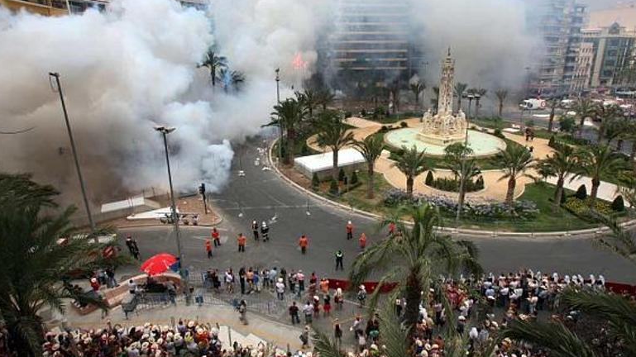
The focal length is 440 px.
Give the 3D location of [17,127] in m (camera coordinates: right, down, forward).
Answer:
(-17.12, -2.91, 25.63)

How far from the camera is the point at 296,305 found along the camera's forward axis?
16313mm

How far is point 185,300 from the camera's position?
17208 millimetres

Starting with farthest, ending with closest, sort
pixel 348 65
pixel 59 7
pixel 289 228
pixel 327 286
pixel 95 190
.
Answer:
pixel 348 65, pixel 59 7, pixel 95 190, pixel 289 228, pixel 327 286

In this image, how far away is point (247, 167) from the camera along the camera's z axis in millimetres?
34380

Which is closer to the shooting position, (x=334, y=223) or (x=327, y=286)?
(x=327, y=286)

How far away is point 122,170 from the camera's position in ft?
93.5

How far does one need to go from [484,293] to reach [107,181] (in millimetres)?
23522

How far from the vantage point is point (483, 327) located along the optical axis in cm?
1423

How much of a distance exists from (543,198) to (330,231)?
14.2 m

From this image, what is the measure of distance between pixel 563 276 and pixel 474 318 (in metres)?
5.88

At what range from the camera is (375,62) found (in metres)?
78.2

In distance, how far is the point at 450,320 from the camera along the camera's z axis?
919 centimetres

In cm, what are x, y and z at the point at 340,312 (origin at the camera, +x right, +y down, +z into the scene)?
(82, 492, 1612)

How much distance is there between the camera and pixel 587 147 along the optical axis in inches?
1369

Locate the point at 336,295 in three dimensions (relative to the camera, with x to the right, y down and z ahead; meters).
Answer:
(0.68, 4.30, 16.20)

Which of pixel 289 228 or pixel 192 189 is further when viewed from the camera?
pixel 192 189

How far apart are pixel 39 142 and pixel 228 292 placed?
1694 centimetres

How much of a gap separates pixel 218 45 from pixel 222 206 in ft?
123

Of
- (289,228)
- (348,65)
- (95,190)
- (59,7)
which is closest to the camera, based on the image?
(289,228)

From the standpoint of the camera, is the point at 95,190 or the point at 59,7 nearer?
the point at 95,190

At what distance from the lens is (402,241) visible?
39.0 ft

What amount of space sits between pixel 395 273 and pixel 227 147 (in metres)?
23.4
